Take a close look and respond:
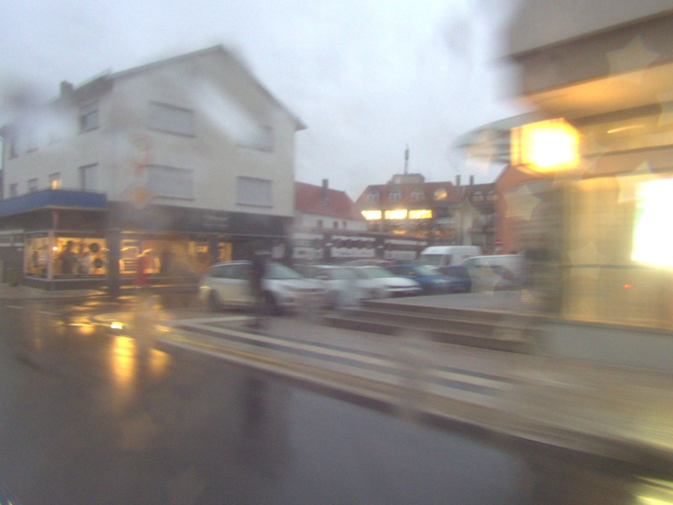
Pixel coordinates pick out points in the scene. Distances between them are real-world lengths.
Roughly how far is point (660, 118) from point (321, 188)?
57.7 meters

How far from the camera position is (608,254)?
6508 mm

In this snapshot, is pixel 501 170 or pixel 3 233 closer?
pixel 3 233

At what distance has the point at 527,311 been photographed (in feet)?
23.4

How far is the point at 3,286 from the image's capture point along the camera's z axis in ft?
77.5

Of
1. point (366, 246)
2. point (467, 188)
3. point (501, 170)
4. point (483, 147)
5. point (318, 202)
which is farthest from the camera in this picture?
point (467, 188)

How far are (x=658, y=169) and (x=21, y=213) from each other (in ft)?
87.3

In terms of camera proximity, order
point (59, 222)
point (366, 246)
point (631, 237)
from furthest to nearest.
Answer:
point (366, 246) → point (59, 222) → point (631, 237)

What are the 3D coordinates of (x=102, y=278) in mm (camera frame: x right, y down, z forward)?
(-11952, 1275, 23057)

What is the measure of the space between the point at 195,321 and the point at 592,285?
7732 mm

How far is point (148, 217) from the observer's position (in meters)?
22.6

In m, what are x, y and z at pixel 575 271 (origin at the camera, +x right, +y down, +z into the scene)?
(3.61, 0.29, 6.80)

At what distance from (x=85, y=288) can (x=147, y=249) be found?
6.24m

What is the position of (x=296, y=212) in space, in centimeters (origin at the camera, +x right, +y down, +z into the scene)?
(-281, -276, 3162)

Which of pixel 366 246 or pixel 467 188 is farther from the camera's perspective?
pixel 467 188

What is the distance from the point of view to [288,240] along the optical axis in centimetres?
2815

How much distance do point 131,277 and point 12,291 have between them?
520 centimetres

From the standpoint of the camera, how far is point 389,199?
77389 mm

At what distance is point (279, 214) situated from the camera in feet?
91.1

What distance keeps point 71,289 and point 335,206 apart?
44410 mm

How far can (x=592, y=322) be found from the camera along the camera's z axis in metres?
6.59

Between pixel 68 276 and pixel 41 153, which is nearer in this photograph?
pixel 68 276

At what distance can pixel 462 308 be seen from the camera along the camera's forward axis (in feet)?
28.1
